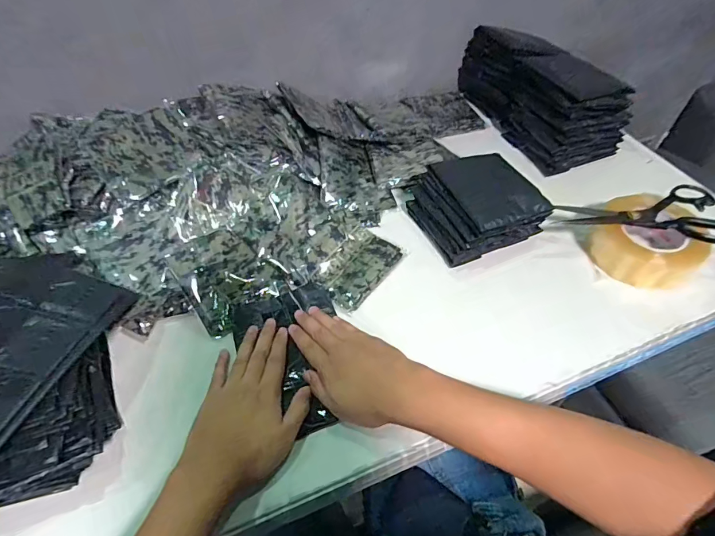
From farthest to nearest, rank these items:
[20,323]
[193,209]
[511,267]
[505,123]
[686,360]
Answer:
[686,360]
[505,123]
[511,267]
[193,209]
[20,323]

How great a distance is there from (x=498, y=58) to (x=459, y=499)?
2.327 ft

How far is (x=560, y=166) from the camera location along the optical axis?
67.1 cm

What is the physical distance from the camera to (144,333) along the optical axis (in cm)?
51.4

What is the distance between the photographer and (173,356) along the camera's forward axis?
0.49 m

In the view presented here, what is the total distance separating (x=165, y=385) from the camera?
46.9cm

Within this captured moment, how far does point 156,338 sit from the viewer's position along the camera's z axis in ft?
1.68

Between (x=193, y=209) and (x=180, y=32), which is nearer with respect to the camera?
(x=193, y=209)

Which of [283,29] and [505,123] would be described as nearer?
[283,29]

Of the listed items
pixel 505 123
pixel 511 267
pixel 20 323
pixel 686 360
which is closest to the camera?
pixel 20 323

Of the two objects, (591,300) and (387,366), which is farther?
(591,300)

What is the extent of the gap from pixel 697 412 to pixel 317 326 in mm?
855

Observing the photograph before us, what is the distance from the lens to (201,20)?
611mm

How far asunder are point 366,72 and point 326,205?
0.30 meters

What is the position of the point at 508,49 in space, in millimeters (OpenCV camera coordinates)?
(261, -378, 702)

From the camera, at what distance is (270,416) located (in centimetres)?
41.0

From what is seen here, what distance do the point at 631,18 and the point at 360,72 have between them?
0.81 meters

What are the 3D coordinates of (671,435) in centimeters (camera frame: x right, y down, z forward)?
(65.9, 35.2, 85.4)

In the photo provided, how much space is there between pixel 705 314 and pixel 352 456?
1.680ft

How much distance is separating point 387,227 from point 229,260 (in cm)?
23.9

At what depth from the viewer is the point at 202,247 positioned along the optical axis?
518mm

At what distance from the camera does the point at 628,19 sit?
104.5 centimetres

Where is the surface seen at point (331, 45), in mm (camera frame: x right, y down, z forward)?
(-44, -376, 687)
